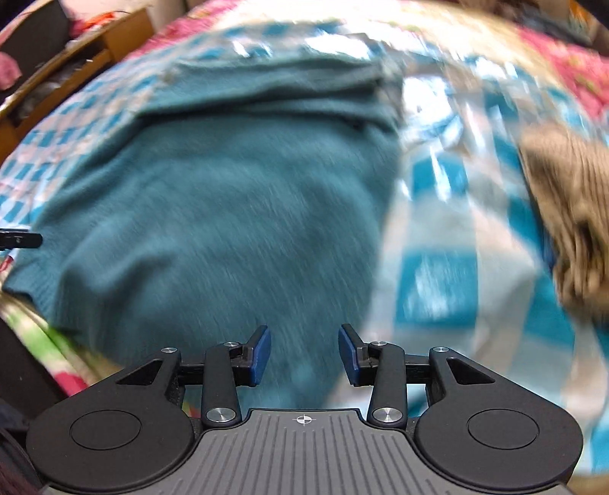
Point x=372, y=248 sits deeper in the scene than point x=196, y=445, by 6.3 inches.
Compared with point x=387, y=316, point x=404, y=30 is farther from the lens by 10.3 inches.
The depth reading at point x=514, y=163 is 9.9 inches.
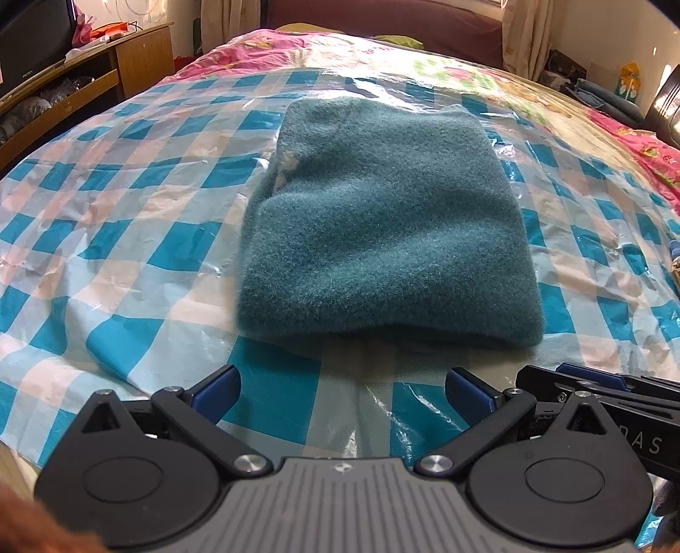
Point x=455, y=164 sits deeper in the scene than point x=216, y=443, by 6.5 inches.
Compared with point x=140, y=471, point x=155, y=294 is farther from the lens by 6.5 inches.
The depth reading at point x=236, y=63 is 24.1 inches.
